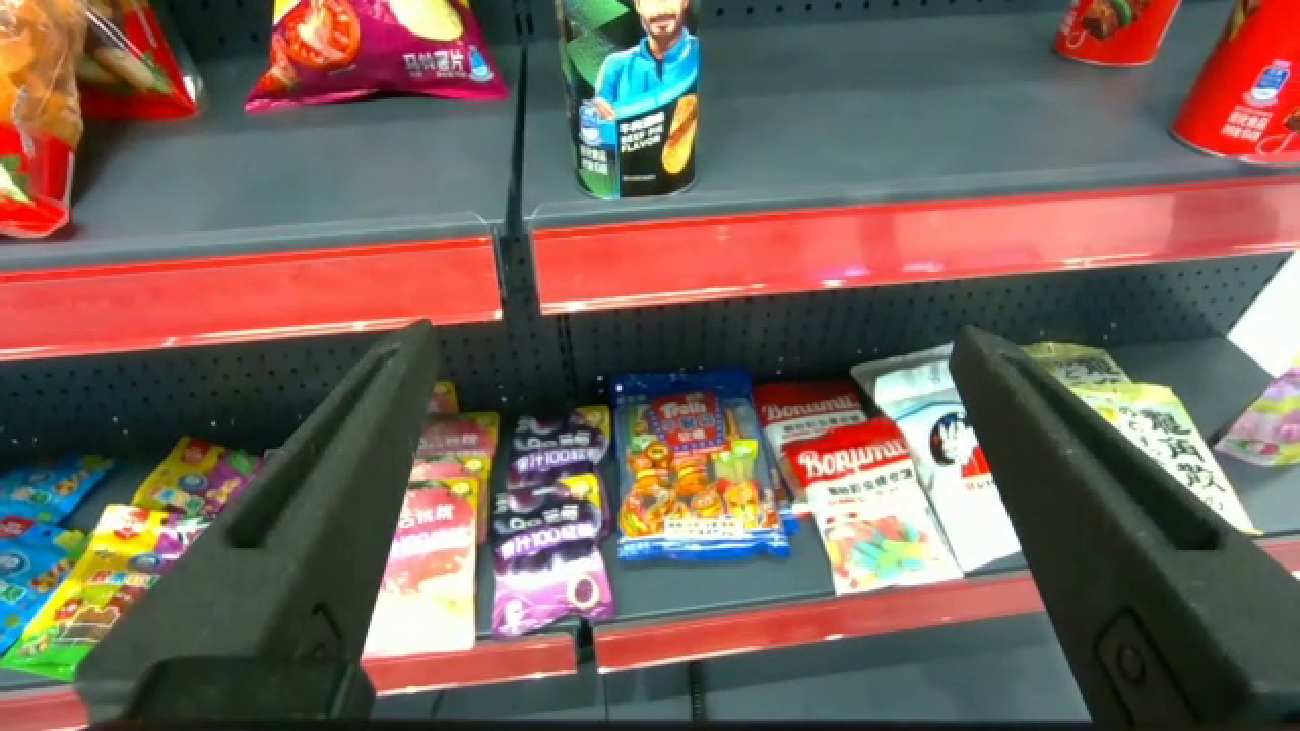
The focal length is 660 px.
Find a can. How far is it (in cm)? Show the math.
Position in the image: (630, 41)
Opposite edges: (567, 99), (697, 99)
Apparent size = 697 - 567 = 130 px
Real size: about 6.0 cm
Distance from the camera = focal length * real size / apparent size = 660 * 6.0 / 130 = 30.5 cm
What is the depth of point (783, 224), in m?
0.315
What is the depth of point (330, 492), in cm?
8.5
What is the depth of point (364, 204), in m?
0.330
